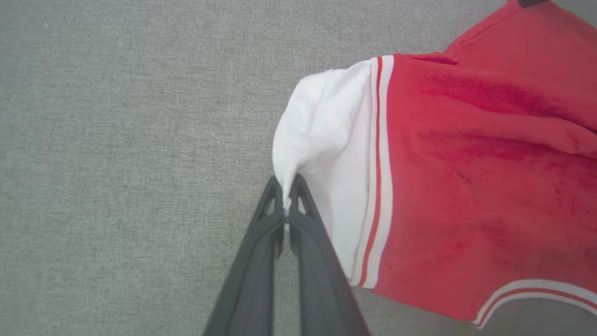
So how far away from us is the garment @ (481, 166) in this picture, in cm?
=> 19.0 centimeters
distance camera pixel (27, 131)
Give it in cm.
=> 15.9 centimeters
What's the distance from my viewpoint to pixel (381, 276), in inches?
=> 6.5 inches
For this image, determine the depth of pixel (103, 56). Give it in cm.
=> 17.9 centimeters
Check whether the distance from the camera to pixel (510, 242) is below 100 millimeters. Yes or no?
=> No
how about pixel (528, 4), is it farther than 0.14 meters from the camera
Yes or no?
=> Yes
